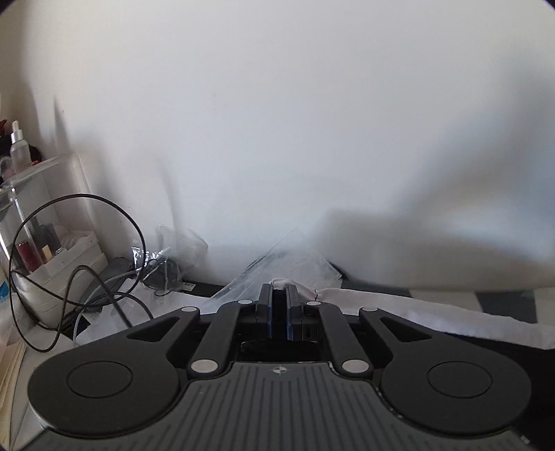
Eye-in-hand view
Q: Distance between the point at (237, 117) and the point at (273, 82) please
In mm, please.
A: About 49 mm.
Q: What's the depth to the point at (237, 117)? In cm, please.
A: About 22.8 cm.
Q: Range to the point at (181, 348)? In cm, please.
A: About 6.9 cm.
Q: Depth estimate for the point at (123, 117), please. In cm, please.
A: About 25.8 cm.
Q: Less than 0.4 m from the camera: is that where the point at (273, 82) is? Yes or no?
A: Yes.
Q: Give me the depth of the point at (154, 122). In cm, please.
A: About 25.2 cm.
